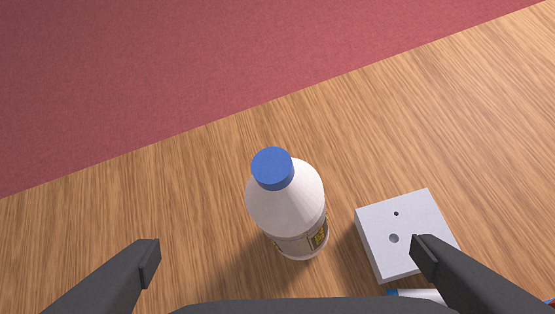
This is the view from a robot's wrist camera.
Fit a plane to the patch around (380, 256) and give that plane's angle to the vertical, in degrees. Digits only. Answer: 90
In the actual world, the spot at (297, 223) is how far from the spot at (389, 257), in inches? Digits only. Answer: 5
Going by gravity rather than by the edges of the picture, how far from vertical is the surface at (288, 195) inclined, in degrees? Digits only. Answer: 31
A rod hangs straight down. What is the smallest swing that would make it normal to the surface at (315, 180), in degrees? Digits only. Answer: 59
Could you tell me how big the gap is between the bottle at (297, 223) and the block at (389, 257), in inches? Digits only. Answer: 1
